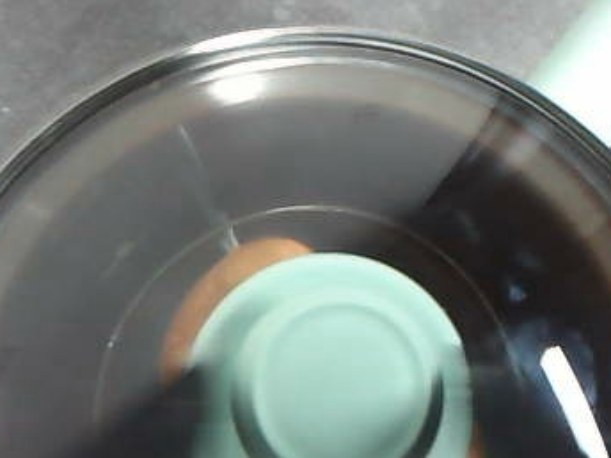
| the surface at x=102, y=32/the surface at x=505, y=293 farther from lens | The surface at x=102, y=32. |
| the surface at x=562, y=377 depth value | 169 millimetres. |
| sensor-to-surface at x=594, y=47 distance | 202 millimetres. |
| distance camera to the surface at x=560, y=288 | 169 millimetres. |
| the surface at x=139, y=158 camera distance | 176 millimetres. |
